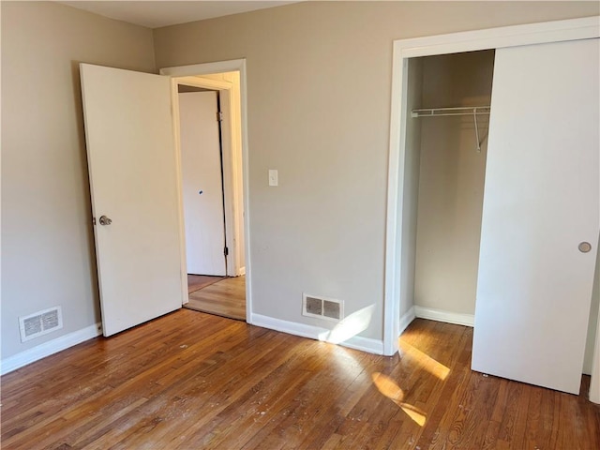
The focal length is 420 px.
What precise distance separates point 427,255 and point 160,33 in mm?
2893

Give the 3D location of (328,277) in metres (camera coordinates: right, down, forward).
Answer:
(0.21, 0.38, 3.05)

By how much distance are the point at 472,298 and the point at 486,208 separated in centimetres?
112

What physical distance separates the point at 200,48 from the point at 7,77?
1344mm

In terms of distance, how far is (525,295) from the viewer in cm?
246

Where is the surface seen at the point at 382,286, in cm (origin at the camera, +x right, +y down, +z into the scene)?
(56, 42, 287)

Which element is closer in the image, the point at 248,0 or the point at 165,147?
the point at 248,0

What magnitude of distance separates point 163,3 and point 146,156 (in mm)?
1128

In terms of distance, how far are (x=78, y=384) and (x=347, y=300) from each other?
1821 millimetres

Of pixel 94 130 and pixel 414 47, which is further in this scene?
pixel 94 130

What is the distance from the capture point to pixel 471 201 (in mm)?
3225

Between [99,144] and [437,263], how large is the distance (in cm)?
275

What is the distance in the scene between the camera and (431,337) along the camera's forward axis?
3.20 meters

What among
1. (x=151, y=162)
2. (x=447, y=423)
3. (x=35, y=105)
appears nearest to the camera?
(x=447, y=423)

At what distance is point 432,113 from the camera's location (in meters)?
3.20

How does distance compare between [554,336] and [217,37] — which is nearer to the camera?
[554,336]

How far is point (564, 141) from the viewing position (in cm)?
224

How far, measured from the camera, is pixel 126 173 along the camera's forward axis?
10.6 feet

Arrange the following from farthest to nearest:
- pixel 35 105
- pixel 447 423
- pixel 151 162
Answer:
pixel 151 162
pixel 35 105
pixel 447 423

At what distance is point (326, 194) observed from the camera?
2.95m

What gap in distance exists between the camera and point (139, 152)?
3.31 metres

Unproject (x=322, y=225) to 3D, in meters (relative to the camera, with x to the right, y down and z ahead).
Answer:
(0.16, 0.00, 3.00)

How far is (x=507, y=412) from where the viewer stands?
229 centimetres
